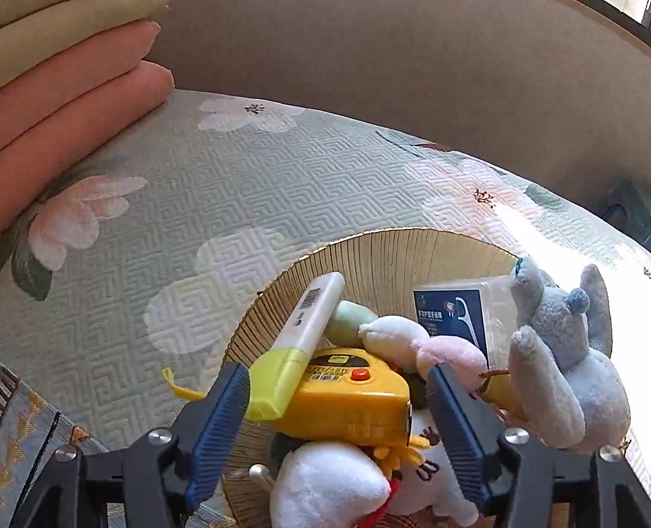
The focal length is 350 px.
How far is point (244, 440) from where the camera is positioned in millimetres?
165

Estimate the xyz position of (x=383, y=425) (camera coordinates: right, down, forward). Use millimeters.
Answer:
(25, 71, 138)

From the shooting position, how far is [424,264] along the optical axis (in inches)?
10.16

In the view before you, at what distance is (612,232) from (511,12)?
0.771m

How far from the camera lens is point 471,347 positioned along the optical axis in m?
0.166

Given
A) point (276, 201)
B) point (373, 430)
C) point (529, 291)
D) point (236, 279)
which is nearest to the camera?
point (373, 430)

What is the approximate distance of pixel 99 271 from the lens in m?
0.289

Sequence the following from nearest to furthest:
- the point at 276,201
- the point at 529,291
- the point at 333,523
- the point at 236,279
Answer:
1. the point at 333,523
2. the point at 529,291
3. the point at 236,279
4. the point at 276,201

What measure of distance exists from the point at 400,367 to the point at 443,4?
105.3cm

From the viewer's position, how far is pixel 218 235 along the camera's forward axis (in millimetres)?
331

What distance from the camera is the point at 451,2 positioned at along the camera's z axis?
0.749m

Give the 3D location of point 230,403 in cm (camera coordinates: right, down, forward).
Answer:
(-2.9, 4.1, 9.4)

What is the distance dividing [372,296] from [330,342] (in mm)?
60

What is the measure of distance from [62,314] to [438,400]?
32.0 cm

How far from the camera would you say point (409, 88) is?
3.227ft

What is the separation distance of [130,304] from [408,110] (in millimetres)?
1036

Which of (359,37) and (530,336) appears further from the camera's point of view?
(359,37)

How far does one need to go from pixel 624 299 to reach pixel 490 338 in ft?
0.984

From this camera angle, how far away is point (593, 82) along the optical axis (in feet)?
2.382

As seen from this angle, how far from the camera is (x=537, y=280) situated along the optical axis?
0.166m

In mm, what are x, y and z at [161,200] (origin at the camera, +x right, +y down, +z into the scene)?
(-189, -74, 364)

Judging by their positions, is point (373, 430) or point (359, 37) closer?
point (373, 430)
